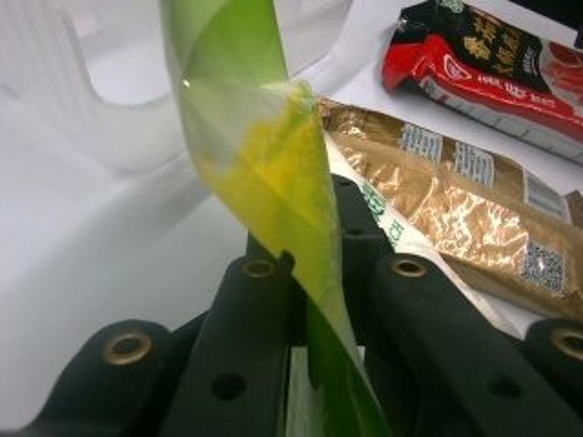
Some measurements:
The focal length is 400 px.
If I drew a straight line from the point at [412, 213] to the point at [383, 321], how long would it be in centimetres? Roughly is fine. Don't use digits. fourteen centimetres
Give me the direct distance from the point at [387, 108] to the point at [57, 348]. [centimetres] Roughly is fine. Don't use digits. twenty-five centimetres
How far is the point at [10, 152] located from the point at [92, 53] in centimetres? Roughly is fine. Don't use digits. ten centimetres
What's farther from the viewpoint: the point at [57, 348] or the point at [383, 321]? the point at [57, 348]
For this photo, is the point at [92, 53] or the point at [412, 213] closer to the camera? the point at [412, 213]
